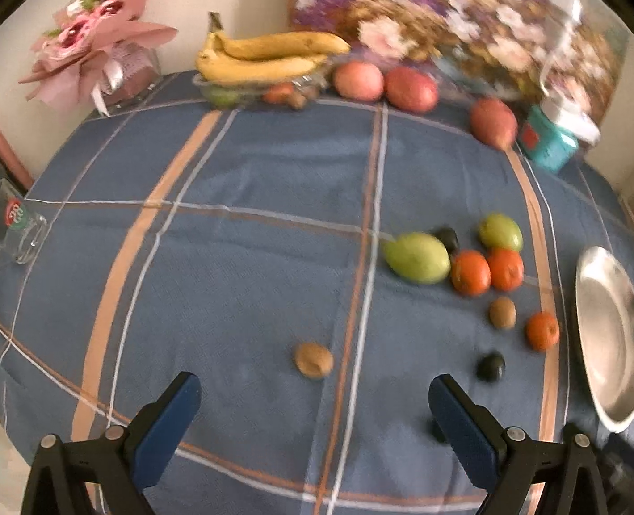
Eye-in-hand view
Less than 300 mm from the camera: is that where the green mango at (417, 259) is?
Yes

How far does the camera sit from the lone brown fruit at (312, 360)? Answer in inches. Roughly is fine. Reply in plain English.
In this image, the depth of the lone brown fruit at (312, 360) is roughly 7 in.

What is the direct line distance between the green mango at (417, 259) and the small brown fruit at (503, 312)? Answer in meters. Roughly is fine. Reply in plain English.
Between the green mango at (417, 259) and the small brown fruit at (503, 312), the distance is 0.09 m.

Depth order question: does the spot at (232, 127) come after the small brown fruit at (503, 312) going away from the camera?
Yes

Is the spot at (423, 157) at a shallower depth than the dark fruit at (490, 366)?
No

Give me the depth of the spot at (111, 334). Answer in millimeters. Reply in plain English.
The estimated depth of the spot at (111, 334) from the camera is 189 mm.

